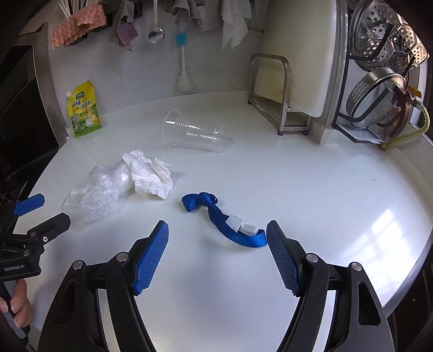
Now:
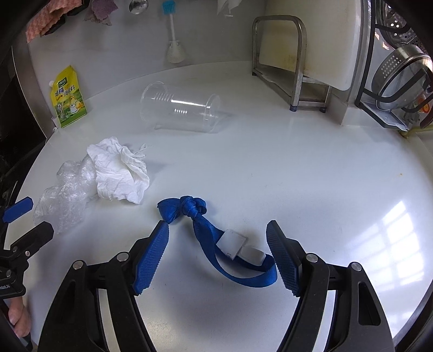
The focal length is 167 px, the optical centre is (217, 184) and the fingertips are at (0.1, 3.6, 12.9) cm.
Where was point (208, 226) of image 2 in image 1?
[220, 210]
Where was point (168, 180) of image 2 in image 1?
[187, 184]
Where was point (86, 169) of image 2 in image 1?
[121, 171]
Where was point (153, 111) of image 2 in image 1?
[169, 133]
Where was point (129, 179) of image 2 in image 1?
[157, 181]
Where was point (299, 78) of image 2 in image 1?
[285, 109]
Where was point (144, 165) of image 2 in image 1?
[169, 172]
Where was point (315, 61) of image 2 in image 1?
[297, 94]
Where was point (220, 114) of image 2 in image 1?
[223, 138]
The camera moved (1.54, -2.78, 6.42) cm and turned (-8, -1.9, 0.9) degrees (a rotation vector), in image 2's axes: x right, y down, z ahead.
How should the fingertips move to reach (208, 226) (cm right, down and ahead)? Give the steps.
Same point in image 1: (220, 210)
Lens distortion: small
With the camera's turn undone = (220, 210) rotated by (8, 1.9, -0.9) degrees = (226, 186)
Parallax in y = 186 - 226 = -40 px
Pixels from centre = 186 - 184 = 2 px
Depth = (focal length * move down - pixels from centre * move ahead) / parallax = (167 * (-2.78) - 2 * 6.42) / (-40) = (-464.26 - 12.84) / (-40) = -477.1 / (-40) = 11.9 cm
Right of the camera = (x - centre x) * depth / focal length = (208 - 217) * 11.9 / 167 = -0.6 cm
Down from the camera = (y - centre y) * depth / focal length = (226 - 184) * 11.9 / 167 = 3.0 cm
From the fingertips = (right, down, depth) - fingertips = (-0.6, 3.0, 11.9) - (0.1, 3.6, 12.9) = (-0.7, -0.6, -1.0) cm
Between the fingers? yes
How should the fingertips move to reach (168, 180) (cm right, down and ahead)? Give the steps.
Same point in image 1: (187, 184)
Lens distortion: small
With the camera's turn undone = (187, 184) rotated by (8, 1.9, -0.9) degrees = (192, 161)
Parallax in x = 192 - 168 = 24 px
Pixels from centre = 192 - 217 = -25 px
Depth = (focal length * move right - pixels from centre * move ahead) / parallax = (167 * 1.54 - (-25) * 6.42) / 24 = (257.18 - (-160.5)) / 24 = 417.68 / 24 = 17.4 cm
Right of the camera = (x - centre x) * depth / focal length = (168 - 217) * 17.4 / 167 = -5.1 cm
Down from the camera = (y - centre y) * depth / focal length = (180 - 184) * 17.4 / 167 = -0.4 cm
From the fingertips = (right, down, depth) - fingertips = (-5.1, -0.4, 17.4) - (0.1, 3.6, 12.9) = (-5.2, -4.0, 4.5) cm
Between the fingers? no
